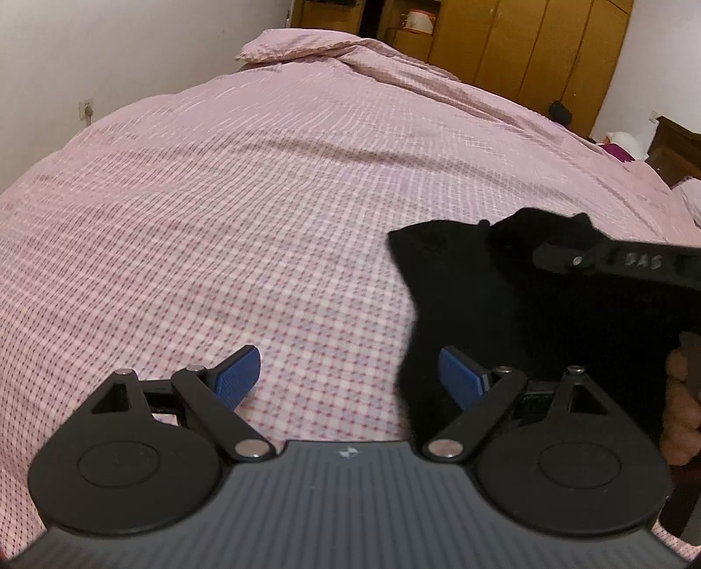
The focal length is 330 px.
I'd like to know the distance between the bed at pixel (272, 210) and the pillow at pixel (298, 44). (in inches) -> Looks like 38.3 inches.
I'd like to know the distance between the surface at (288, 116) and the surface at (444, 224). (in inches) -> Looks like 13.5 inches.
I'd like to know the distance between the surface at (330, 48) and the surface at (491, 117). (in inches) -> Looks like 23.0 inches.
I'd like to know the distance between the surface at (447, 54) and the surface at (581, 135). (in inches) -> Looks like 57.4 inches.
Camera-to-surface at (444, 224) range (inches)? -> The depth is 12.8 inches.
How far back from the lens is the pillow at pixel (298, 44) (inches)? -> Roughly 35.9 inches.
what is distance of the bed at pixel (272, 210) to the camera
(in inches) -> About 11.8 inches.
